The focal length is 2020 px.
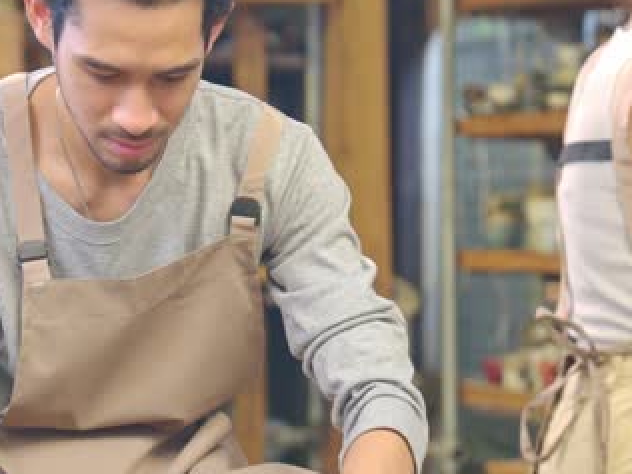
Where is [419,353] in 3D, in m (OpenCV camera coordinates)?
(0.34, 0.38, 6.66)

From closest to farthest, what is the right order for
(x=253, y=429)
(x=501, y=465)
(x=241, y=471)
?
(x=241, y=471) < (x=501, y=465) < (x=253, y=429)

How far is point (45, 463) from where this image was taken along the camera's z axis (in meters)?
2.16

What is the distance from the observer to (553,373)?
14.8ft

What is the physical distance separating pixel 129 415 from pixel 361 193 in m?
4.01

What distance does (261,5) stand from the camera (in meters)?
6.27

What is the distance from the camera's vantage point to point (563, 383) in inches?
115

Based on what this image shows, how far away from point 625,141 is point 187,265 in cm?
91

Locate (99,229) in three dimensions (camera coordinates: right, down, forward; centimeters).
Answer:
(-24, -1, 223)

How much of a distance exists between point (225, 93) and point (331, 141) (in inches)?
154

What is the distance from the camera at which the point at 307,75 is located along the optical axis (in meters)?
6.55

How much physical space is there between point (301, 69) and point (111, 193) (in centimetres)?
436

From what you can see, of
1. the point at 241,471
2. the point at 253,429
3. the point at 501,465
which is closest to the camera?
the point at 241,471

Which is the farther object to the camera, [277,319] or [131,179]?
[277,319]

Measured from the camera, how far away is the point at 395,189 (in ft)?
22.7

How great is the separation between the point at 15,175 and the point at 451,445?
12.0 ft

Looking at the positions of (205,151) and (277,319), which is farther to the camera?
(277,319)

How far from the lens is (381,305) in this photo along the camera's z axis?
7.51 feet

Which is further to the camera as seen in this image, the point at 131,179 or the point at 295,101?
the point at 295,101

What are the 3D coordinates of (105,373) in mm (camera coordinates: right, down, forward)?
(-228, 147, 2205)

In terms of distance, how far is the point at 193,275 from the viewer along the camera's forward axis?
2245 mm

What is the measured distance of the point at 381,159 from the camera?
6185 millimetres

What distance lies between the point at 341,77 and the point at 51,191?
4096 mm
